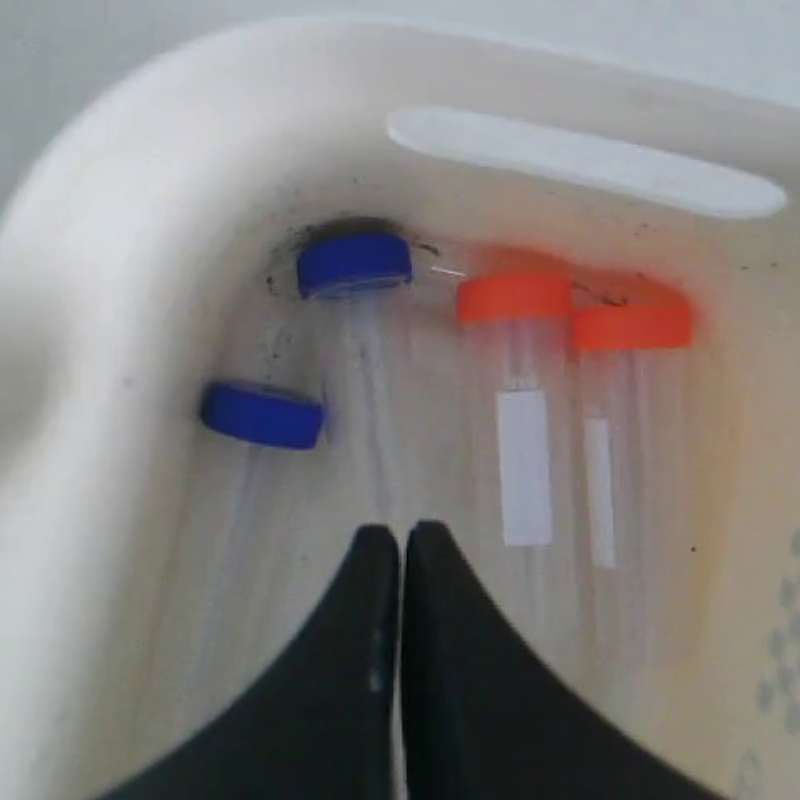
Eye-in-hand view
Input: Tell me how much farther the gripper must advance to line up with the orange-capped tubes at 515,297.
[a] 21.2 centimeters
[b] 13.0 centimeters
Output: [b]
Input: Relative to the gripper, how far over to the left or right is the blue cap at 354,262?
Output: 1.4 centimeters left
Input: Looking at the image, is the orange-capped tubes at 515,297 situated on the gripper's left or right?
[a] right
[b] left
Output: [a]
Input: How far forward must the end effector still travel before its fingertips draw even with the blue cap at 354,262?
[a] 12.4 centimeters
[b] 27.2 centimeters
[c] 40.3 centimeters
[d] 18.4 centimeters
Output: [a]
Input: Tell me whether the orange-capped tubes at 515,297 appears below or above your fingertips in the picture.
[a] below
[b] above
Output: [b]
